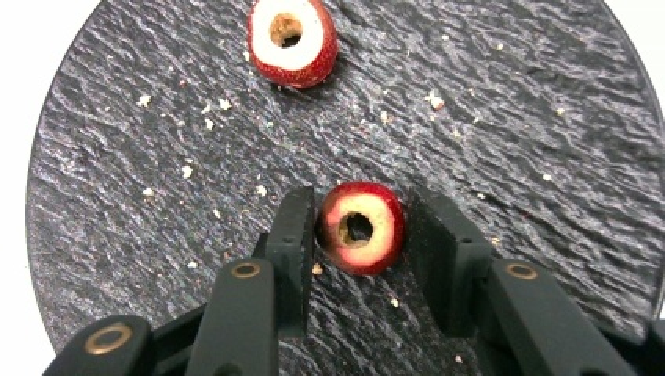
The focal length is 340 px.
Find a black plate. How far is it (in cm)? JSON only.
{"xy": [116, 240], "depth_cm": 12.9}
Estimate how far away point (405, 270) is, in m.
0.114
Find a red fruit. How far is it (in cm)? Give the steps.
Pixel: (289, 22)
Edges: (248, 43), (336, 43)
Size in pixels = 336 − 248 = 88 px
Actual size ≈ 2.8 cm
Depth = focal length × actual size ÷ size in pixels = 340 × 2.8 ÷ 88 = 10.8 cm
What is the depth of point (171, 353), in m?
0.062
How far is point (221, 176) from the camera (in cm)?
12.8
